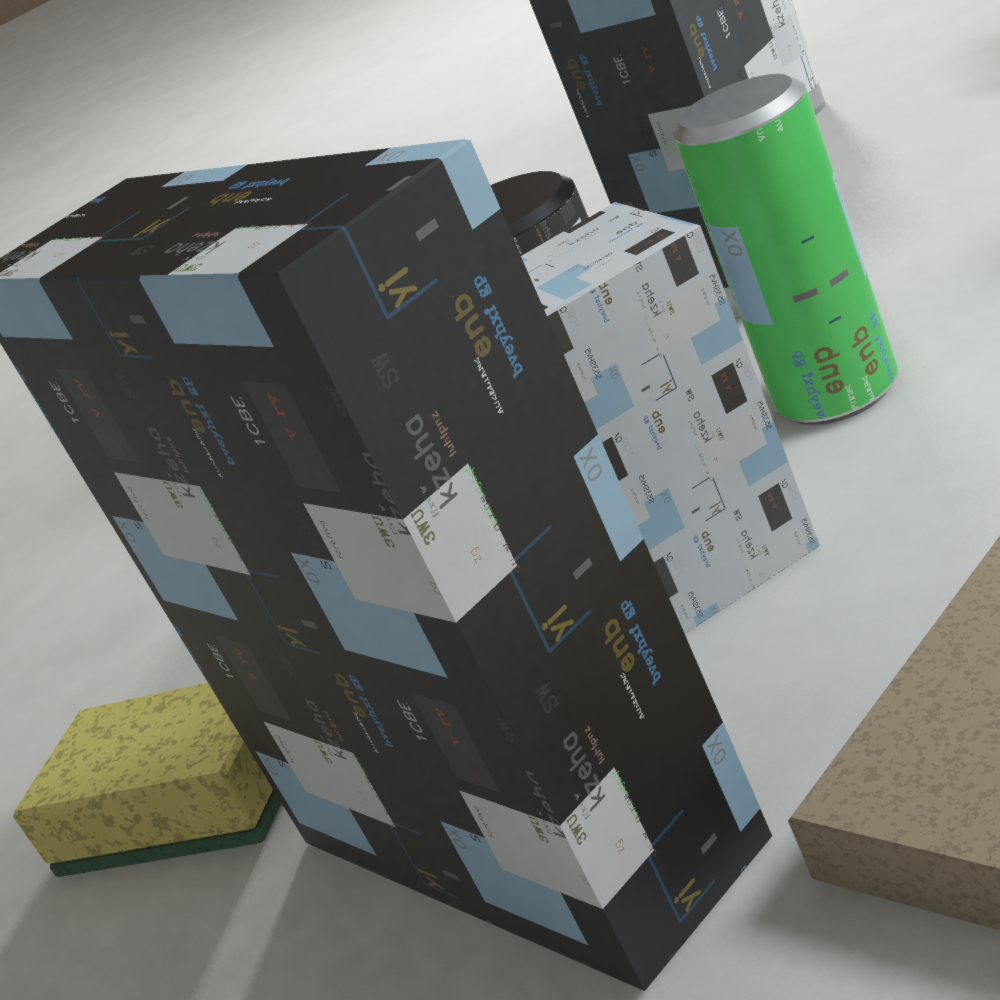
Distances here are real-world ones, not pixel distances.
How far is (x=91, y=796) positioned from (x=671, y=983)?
23.9cm

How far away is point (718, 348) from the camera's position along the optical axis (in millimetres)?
546

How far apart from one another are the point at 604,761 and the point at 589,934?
0.055 metres

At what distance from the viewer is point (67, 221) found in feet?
1.549

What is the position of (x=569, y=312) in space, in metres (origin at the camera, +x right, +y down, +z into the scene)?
(0.022, -0.060, 0.519)

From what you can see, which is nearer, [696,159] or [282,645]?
[282,645]

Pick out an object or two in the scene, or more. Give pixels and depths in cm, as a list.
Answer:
- sponge [146,785]: 57.0 cm

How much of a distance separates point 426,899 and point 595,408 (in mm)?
167

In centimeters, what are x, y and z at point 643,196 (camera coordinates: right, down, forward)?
(6.8, -14.4, 76.6)

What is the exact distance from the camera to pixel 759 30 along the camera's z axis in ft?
2.459

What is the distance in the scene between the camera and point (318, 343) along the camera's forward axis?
349mm

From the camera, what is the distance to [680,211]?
2.492ft

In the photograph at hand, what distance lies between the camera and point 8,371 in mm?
1225

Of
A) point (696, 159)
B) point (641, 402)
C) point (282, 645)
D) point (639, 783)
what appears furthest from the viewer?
point (696, 159)

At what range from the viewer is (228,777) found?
0.559m

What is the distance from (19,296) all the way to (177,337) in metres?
0.074

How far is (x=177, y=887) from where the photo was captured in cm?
56.9

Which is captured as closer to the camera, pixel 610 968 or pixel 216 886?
pixel 610 968
